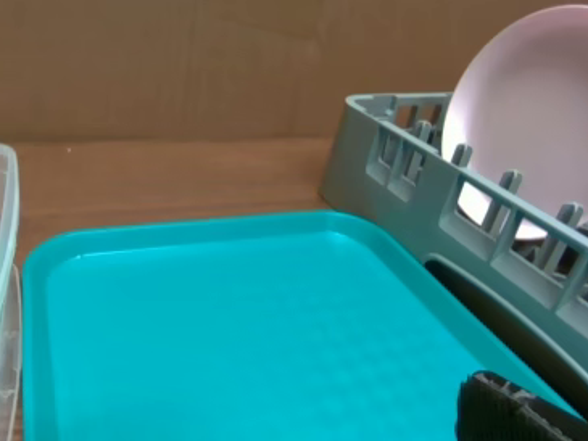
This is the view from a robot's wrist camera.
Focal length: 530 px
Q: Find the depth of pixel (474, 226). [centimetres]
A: 40.1
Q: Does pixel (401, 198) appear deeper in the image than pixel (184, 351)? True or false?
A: True.
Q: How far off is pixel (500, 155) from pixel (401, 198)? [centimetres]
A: 9.9
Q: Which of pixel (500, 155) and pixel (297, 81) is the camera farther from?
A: pixel (297, 81)
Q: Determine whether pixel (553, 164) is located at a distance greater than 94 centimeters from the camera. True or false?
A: False.
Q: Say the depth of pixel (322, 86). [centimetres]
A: 66.2
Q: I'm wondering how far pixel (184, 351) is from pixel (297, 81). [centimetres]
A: 41.4
